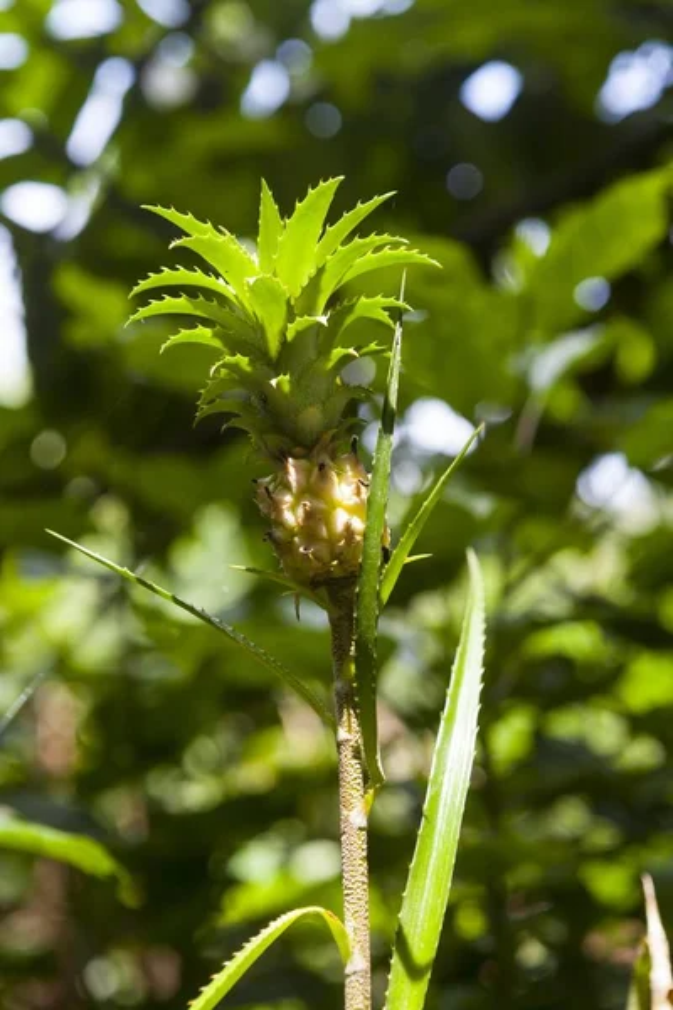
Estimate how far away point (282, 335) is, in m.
0.99
